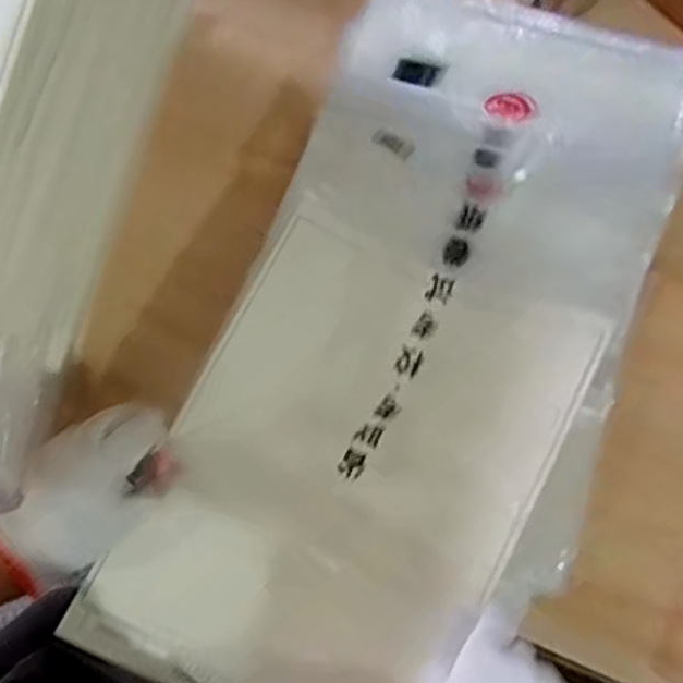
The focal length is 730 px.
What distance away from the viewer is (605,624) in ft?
1.81

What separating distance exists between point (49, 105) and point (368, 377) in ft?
0.91

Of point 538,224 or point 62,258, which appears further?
point 538,224

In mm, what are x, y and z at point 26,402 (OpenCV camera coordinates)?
(-219, 42, 488)

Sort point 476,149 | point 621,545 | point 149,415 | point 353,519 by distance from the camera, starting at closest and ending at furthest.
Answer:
point 149,415, point 353,519, point 621,545, point 476,149

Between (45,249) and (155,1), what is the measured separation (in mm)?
252

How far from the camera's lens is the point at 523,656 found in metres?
0.42

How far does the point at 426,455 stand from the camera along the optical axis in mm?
523

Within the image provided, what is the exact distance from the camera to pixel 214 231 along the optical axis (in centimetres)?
66.5

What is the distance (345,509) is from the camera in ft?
1.68

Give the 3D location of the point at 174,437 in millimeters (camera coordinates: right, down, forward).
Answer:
(-122, 70, 520)

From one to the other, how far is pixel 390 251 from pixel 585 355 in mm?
161

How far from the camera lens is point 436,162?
628 mm

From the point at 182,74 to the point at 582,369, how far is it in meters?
0.45

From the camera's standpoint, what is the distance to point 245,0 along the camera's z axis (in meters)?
0.78

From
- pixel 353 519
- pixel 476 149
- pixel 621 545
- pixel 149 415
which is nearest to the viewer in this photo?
pixel 149 415

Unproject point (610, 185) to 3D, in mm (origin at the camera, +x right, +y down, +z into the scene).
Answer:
(213, -120, 642)

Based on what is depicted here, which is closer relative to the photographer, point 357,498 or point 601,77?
point 357,498

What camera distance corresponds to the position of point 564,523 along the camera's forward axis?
545 mm

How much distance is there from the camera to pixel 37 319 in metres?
0.48

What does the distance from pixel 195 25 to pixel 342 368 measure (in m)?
0.40

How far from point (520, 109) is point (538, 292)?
19.3 cm

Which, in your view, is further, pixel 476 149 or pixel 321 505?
pixel 476 149
